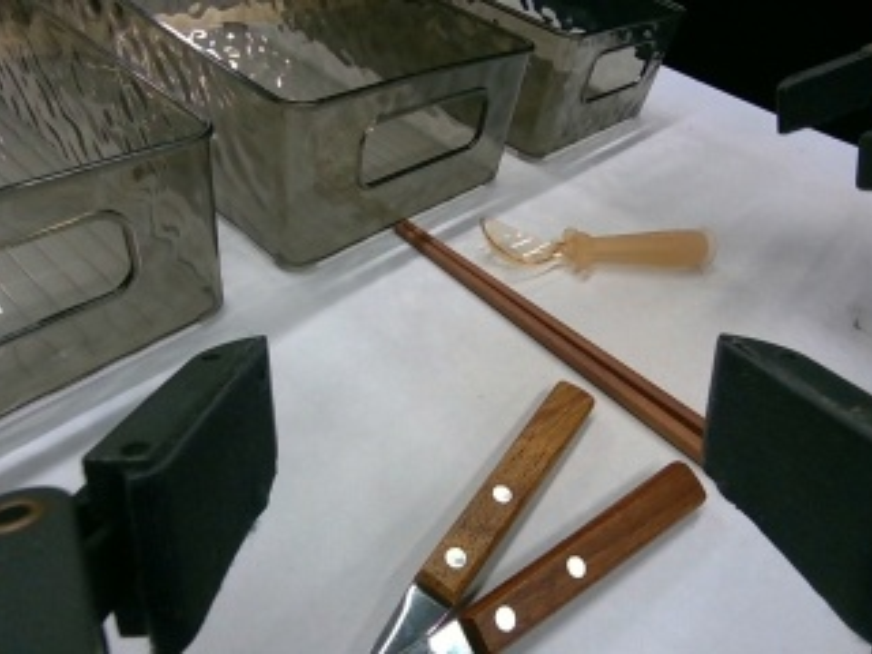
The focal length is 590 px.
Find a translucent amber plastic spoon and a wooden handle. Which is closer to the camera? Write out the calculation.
Translucent amber plastic spoon: at (674, 249), depth ~ 30.0 cm
Wooden handle: at (445, 576), depth ~ 16.1 cm
Compare the depths: 16.1 < 30.0
Closer to the camera: wooden handle
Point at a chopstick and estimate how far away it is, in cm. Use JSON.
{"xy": [658, 410], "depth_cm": 23.2}
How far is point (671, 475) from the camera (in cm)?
19.9
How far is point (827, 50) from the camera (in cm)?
62.8
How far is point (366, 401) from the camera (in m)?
0.214
